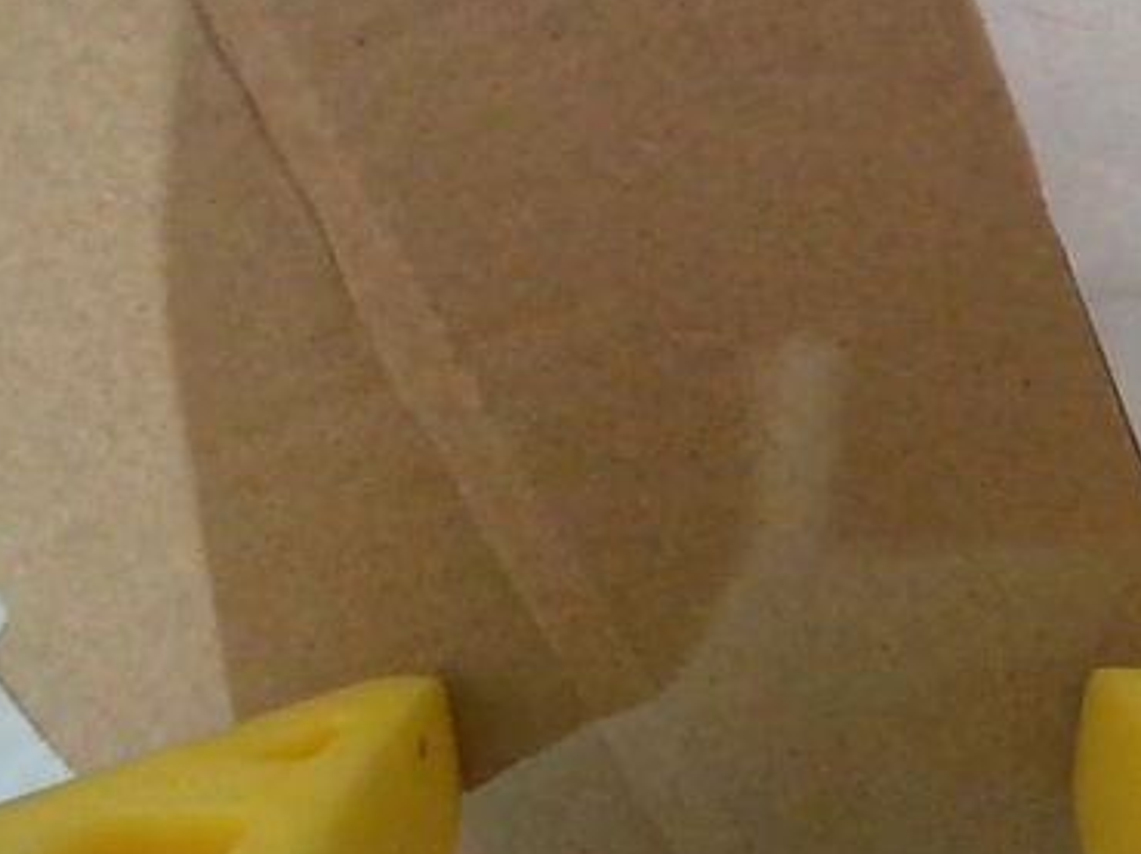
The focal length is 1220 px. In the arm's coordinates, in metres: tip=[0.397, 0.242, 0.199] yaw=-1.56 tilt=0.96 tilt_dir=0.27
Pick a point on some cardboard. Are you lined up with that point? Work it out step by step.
Cardboard: pixel (405, 186)
Where the gripper would land if lowered straight down: (766, 739)
Error right in the picture ≈ -0.014 m
Error up in the picture ≈ 0.034 m
Picture right, in the arm's axes = (cos(yaw), sin(yaw)) = (cos(-1.56), sin(-1.56)) = (0.011, -1.000)
Picture up, in the arm's axes = (-sin(yaw), cos(yaw)) = (1.000, 0.011)
Move = error right × picture right + error up × picture up = -0.014 × (0.011, -1.000) + 0.034 × (1.000, 0.011) = (0.034, 0.014) m
Target = tip + move = (0.397, 0.242) + (0.034, 0.014) = (0.431, 0.256) m
Length of the move = √(0.034² + 0.014²) = 0.037 m
Lined up (within 0.02 m)? 0.037 ≥ 0.02, so no
